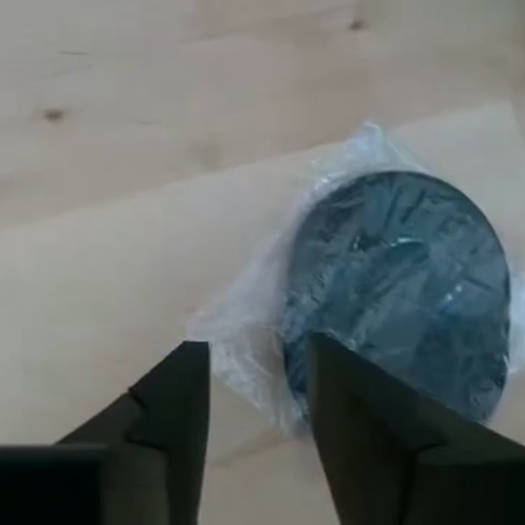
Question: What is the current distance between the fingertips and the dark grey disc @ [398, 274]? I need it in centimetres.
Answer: The gap is 7.2 centimetres.

